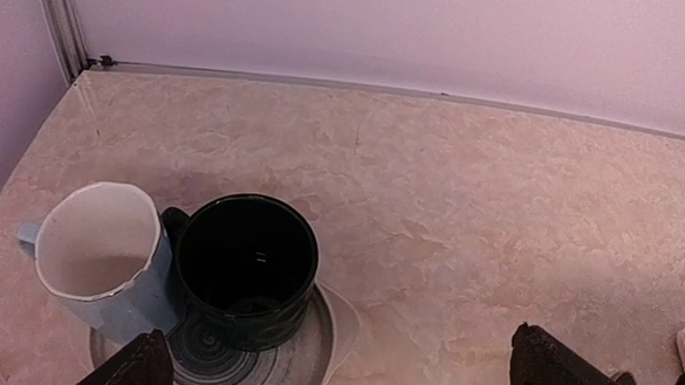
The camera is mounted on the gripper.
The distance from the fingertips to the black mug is 21 centimeters.
